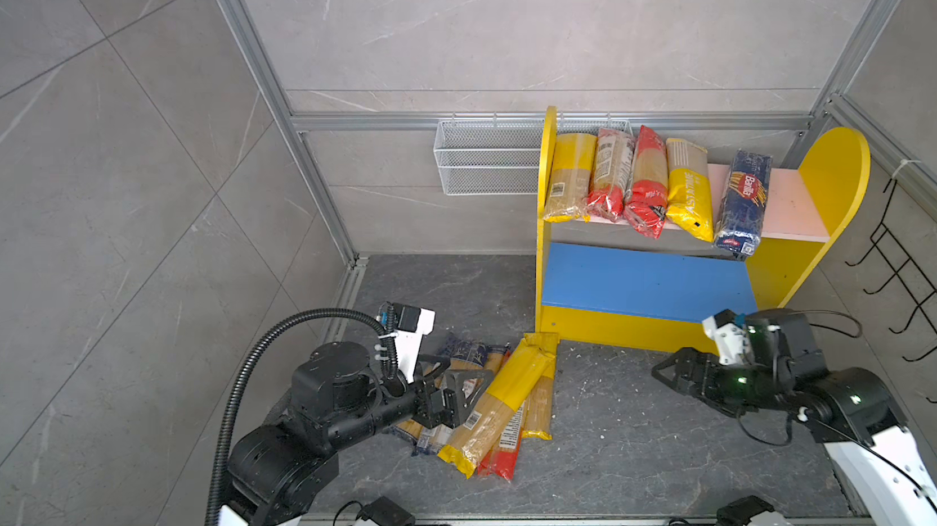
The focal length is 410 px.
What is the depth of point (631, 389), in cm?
95.8
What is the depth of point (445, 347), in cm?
99.4
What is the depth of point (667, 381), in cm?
60.6
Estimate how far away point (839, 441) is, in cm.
42.4
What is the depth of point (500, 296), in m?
1.13
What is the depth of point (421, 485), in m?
0.82
